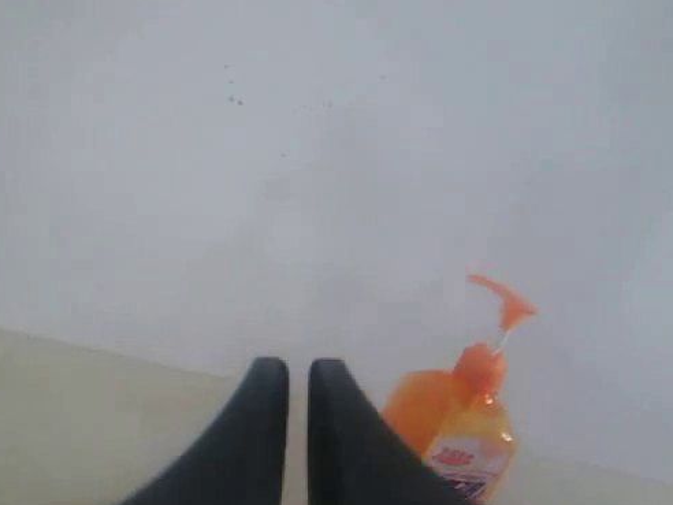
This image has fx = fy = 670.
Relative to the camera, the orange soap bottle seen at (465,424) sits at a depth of 503 mm.
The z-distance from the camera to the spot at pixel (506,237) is 760 mm.
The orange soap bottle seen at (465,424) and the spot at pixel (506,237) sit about 310 mm from each other.
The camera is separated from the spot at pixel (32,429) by 605 mm.
